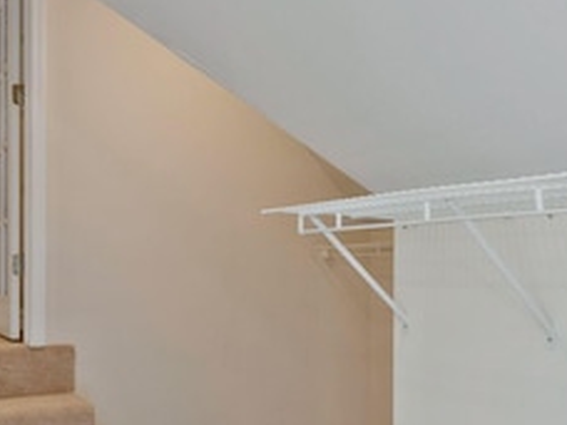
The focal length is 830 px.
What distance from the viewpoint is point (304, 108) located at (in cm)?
178

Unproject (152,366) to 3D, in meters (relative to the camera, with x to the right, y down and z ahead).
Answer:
(-0.53, 0.65, 3.50)

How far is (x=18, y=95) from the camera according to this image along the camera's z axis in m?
3.47

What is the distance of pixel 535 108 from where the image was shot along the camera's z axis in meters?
1.31

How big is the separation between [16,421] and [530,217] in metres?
2.01

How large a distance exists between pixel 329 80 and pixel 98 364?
2120 millimetres

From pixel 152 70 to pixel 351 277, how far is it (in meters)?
1.35

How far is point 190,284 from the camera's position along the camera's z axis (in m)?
3.63

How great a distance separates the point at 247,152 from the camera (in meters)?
3.81

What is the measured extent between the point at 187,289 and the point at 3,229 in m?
0.82

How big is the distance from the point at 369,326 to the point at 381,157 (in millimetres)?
2443

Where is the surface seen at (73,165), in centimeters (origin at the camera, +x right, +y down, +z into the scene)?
(-81, -18, 338)

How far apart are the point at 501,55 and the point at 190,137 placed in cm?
251

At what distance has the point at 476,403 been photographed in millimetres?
1744

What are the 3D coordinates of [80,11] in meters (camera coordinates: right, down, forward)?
(-0.78, -0.78, 3.40)

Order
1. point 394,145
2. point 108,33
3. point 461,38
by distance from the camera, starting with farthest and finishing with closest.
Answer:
point 108,33, point 394,145, point 461,38

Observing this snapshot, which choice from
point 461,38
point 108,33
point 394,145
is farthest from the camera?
point 108,33

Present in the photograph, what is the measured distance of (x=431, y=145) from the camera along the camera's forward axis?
5.28 feet

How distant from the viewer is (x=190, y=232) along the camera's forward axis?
3.64m

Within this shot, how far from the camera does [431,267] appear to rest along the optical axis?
6.23 ft

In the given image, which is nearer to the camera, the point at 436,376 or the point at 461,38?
the point at 461,38

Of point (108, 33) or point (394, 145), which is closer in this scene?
point (394, 145)

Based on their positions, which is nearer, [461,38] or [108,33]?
[461,38]
